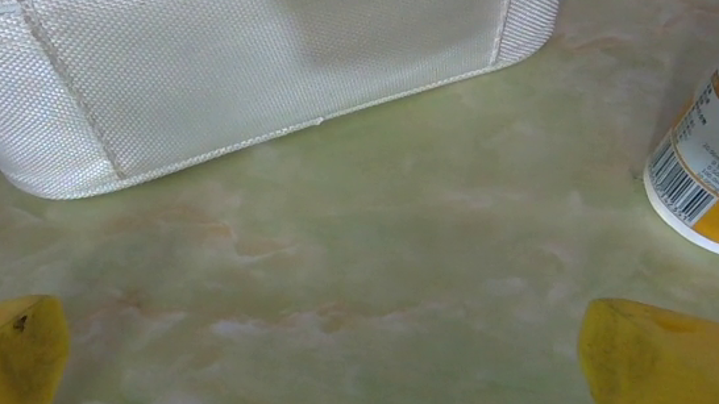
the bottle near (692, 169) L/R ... Right
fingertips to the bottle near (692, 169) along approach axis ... 6.2 centimetres
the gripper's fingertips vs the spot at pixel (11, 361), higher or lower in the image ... Higher
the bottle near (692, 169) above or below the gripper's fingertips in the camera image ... Above
